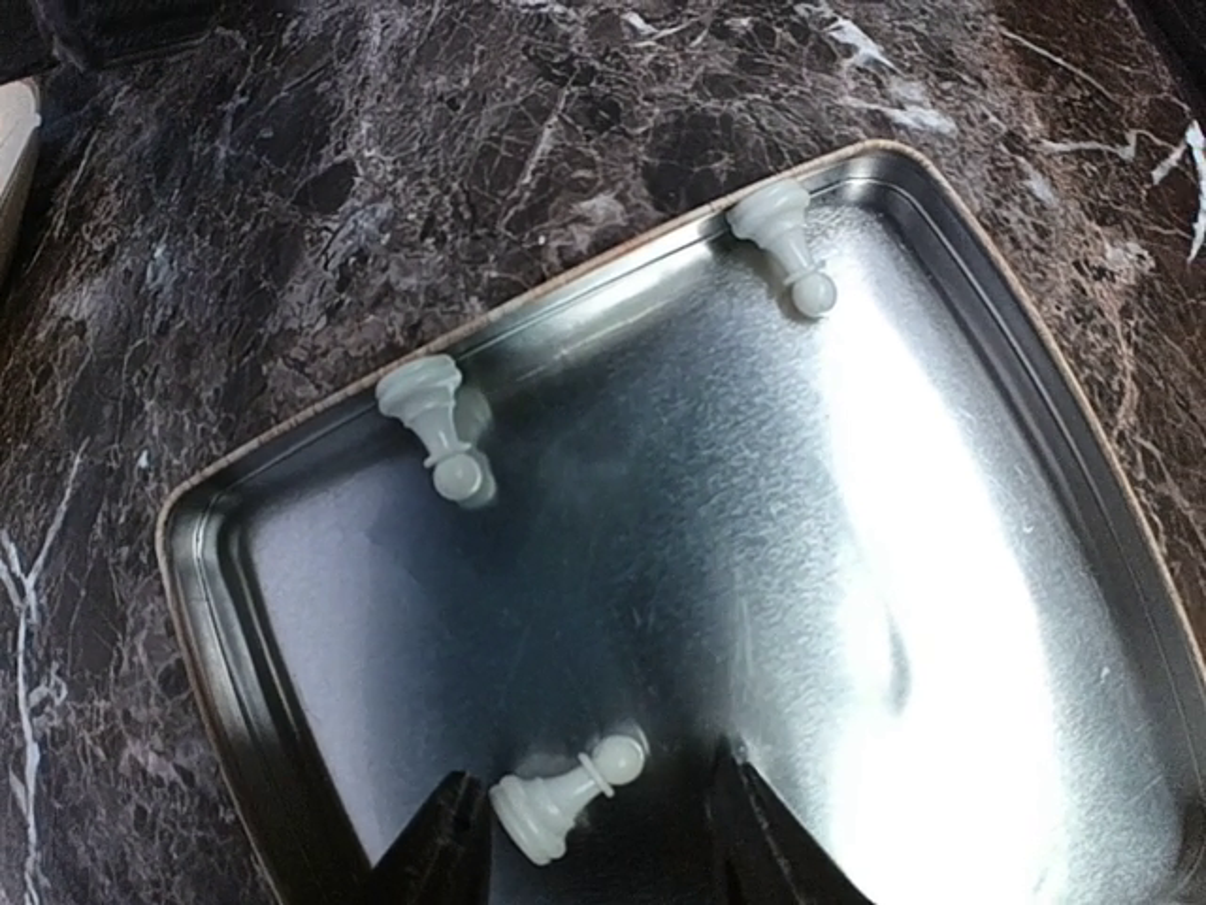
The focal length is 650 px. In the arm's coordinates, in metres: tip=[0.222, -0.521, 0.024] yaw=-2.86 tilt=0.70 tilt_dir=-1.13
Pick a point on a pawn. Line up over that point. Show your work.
Pawn: pixel (537, 811)
Spot straight below the gripper: (606, 790)
Error right in the picture ≈ -0.010 m
Error up in the picture ≈ -0.003 m
Picture right, in the arm's axes = (cos(yaw), sin(yaw)) = (cos(-2.86), sin(-2.86)) = (-0.961, -0.278)
Picture up, in the arm's axes = (-sin(yaw), cos(yaw)) = (0.278, -0.961)
Move = error right * picture right + error up * picture up = -0.010 * (-0.961, -0.278) + (-0.003) * (0.278, -0.961) = (0.009, 0.006) m
Target = tip + move = (0.222, -0.521) + (0.009, 0.006) = (0.231, -0.515) m
Length of the move = sqrt(0.009^2 + 0.006^2) = 0.011 m
Lined up before the move (within 0.02 m)? 0.011 < 0.02, so yes
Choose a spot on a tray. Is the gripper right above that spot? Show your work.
Tray: pixel (843, 542)
Spot straight below the gripper: (606, 790)
Error right in the picture ≈ 0.041 m
Error up in the picture ≈ 0.040 m
Picture right, in the arm's axes = (cos(yaw), sin(yaw)) = (cos(-2.86), sin(-2.86)) = (-0.961, -0.278)
Picture up, in the arm's axes = (-sin(yaw), cos(yaw)) = (0.278, -0.961)
Move = error right * picture right + error up * picture up = 0.041 * (-0.961, -0.278) + 0.040 * (0.278, -0.961) = (-0.028, -0.050) m
Target = tip + move = (0.222, -0.521) + (-0.028, -0.050) = (0.194, -0.571) m
Length of the move = sqrt((-0.028)^2 + (-0.050)^2) = 0.057 m
Lined up (within 0.02 m)? 0.057 >= 0.02, so no
